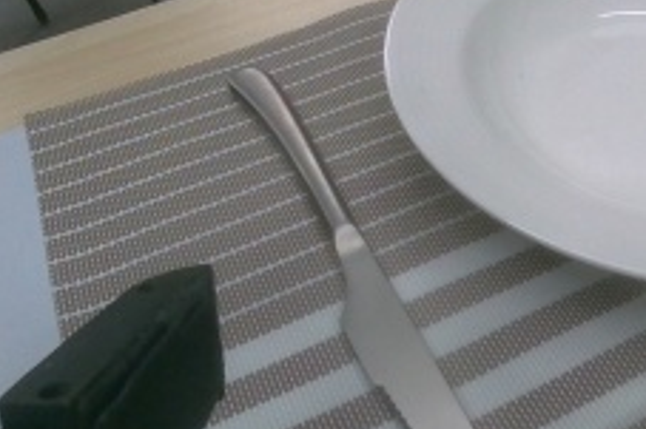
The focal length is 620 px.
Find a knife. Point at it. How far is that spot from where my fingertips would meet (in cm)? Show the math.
Where the fingertips would meet: at (462, 297), depth ≈ 11.4 cm
Knife: at (391, 348), depth ≈ 19.5 cm
Ahead = object depth - fingertip depth = 19.5 - 11.4 = 8.1 cm
Right of the fingertips ≈ -1.6 cm
Down from the fingertips ≈ 2.2 cm
Total distance = sqrt(ahead^2 + right^2 + down^2) = sqrt(8.1^2 + (-1.6)^2 + 2.2^2) = 8.5 cm
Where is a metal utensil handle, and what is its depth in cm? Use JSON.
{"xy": [251, 83], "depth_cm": 26.5}
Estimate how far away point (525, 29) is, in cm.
26.2
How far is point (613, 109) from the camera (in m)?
0.246
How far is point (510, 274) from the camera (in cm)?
21.0
